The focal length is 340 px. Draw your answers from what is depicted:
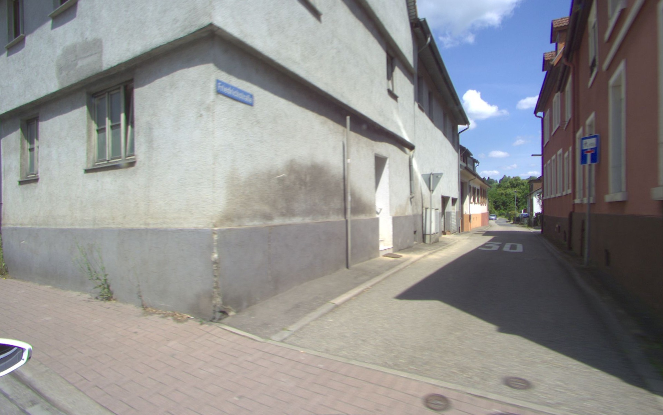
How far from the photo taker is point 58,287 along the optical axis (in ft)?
19.5

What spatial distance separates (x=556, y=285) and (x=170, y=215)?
21.0 feet

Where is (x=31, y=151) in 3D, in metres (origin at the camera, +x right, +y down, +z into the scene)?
(-6.20, -1.23, 7.00)

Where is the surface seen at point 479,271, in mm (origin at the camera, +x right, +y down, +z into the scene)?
(3115, 1178, 7143)

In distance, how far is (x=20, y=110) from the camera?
6.94m

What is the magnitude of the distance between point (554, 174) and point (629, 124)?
14754mm

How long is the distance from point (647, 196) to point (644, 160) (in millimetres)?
523

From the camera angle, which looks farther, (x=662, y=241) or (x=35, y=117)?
(x=35, y=117)

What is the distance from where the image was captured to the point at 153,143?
4615 mm

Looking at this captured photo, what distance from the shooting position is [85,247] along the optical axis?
5.38 m

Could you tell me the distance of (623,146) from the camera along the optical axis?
6.54 m

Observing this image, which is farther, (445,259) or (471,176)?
(471,176)

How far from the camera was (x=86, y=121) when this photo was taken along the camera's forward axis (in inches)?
221

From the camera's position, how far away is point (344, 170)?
7.06m

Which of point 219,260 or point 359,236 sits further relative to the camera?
point 359,236

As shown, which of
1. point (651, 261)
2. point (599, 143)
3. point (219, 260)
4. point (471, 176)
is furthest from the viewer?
point (471, 176)

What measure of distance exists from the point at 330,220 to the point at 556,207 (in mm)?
16249

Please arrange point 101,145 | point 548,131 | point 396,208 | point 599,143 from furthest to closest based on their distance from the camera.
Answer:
point 548,131 > point 396,208 > point 599,143 > point 101,145

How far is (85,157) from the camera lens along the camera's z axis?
5.58m

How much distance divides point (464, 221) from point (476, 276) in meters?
22.3

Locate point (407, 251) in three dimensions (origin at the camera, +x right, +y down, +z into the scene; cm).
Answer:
(221, 107, 998)

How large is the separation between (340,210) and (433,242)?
733cm

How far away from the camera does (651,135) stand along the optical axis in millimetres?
4637
